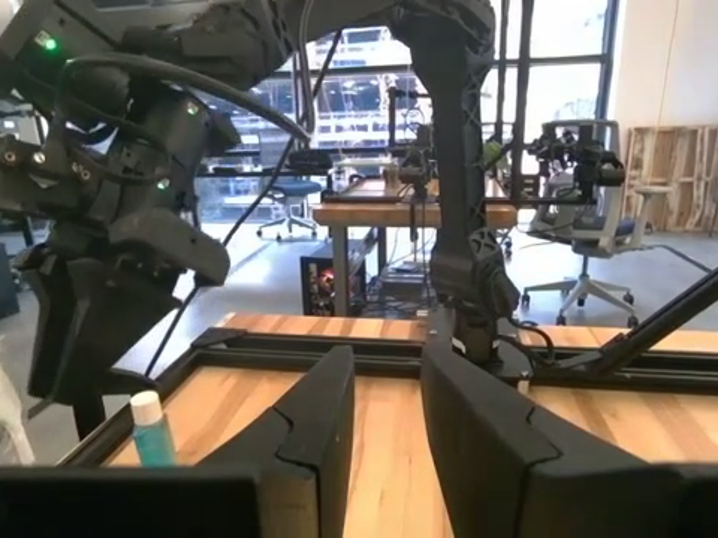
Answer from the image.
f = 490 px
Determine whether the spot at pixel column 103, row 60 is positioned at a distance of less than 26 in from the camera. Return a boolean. true
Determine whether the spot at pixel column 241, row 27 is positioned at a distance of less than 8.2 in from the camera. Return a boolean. false
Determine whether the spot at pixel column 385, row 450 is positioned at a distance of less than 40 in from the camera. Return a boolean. true
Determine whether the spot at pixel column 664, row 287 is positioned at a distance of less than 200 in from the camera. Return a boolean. true
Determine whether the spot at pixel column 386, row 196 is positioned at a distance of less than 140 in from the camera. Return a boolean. true
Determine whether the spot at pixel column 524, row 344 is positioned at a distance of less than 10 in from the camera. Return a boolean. false
